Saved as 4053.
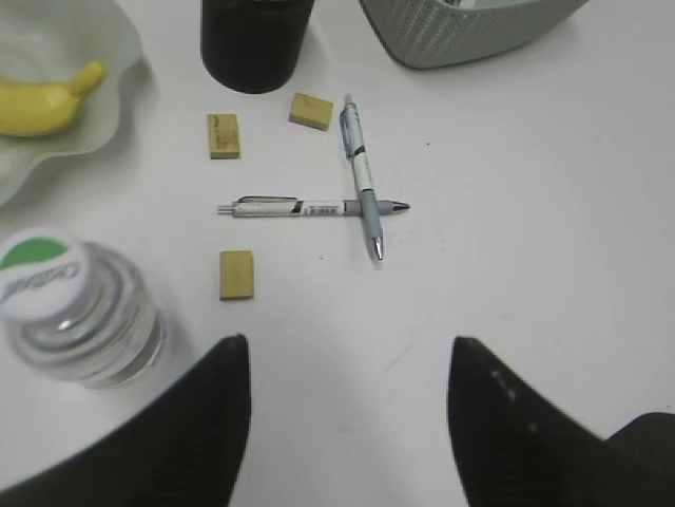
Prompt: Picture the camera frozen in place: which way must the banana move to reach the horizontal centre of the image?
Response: Right

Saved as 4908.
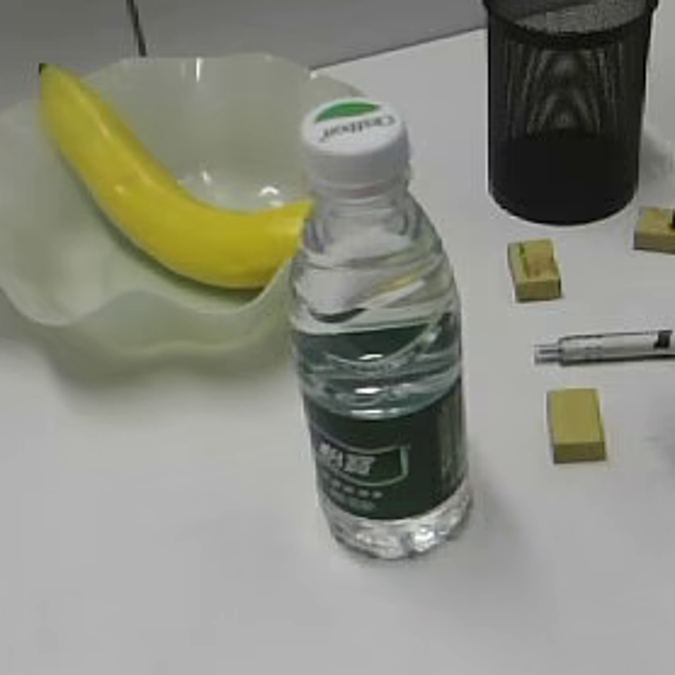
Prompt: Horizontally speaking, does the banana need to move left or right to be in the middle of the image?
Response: Right

